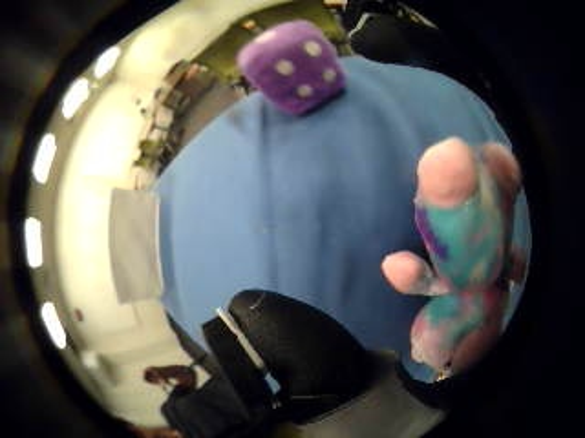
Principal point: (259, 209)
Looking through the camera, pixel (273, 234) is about 13.7 cm away.
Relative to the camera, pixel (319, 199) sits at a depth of 11.4 cm.
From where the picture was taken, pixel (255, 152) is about 16.1 cm away.
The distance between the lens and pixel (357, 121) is 9.6 cm.
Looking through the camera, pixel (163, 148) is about 261.7 cm away.
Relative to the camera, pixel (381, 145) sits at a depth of 8.5 cm.
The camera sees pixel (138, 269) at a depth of 29.9 cm.
